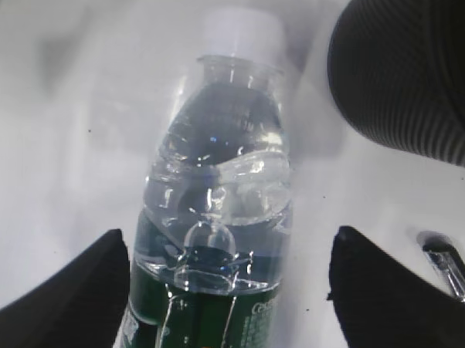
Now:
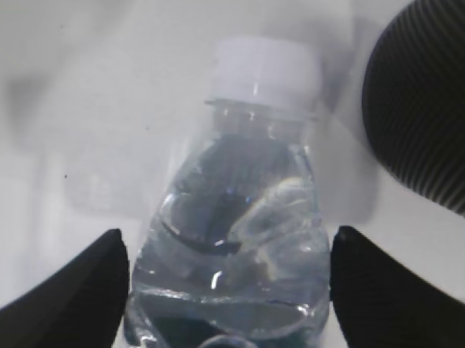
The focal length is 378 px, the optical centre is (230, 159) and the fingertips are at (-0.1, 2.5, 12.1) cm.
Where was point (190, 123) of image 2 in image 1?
[185, 78]
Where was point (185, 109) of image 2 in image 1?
[181, 66]
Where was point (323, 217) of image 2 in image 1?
[292, 153]
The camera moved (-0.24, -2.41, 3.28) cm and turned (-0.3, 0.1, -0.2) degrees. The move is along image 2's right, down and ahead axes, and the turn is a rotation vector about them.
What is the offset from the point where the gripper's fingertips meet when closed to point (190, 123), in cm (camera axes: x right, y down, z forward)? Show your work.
Match in image 1: (185, 78)
Lens distortion: small
Corrected for the turn = (185, 78) rotated by (0.3, -0.1, 0.2) degrees = (185, 76)
Shift in y = 76 - 123 = -47 px
Pixels from centre = 76 - 159 = -83 px
Depth = (focal length * move down - pixels from centre * move ahead) / shift = (378 * (-2.41) - (-83) * 3.28) / (-47) = (-910.98 - (-272.24)) / (-47) = -638.74 / (-47) = 13.6 cm
Right of the camera = (x - centre x) * depth / focal length = (190 - 230) * 13.6 / 378 = -1.4 cm
Down from the camera = (y - centre y) * depth / focal length = (123 - 159) * 13.6 / 378 = -1.3 cm
From the fingertips = (right, down, depth) - fingertips = (-1.4, -1.3, 13.6) - (-0.1, 2.5, 12.1) = (-1.3, -3.8, 1.5) cm
Would the fingertips close on that exact spot? no
